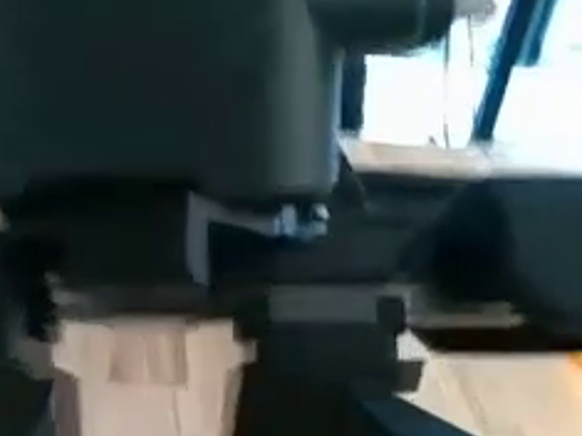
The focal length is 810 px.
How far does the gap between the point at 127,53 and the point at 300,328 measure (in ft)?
0.19

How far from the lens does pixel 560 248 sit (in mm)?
143

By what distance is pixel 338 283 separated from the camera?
144 millimetres

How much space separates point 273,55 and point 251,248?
0.04m

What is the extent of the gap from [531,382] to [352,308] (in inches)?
14.48

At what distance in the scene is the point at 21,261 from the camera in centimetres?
12.5

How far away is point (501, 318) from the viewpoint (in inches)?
5.92

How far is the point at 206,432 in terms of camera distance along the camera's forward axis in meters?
0.39

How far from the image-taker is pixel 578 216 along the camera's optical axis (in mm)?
146

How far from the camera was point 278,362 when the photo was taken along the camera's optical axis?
13.3 cm

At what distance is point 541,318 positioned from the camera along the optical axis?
0.462 feet

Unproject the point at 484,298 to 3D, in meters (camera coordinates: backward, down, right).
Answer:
(-0.151, 0.015, 0.033)

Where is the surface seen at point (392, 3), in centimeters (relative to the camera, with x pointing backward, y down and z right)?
(-11.4, -2.8, 1.3)

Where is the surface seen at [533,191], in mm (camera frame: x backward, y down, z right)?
(-150, -4, 41)

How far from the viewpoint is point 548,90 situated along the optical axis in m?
3.57
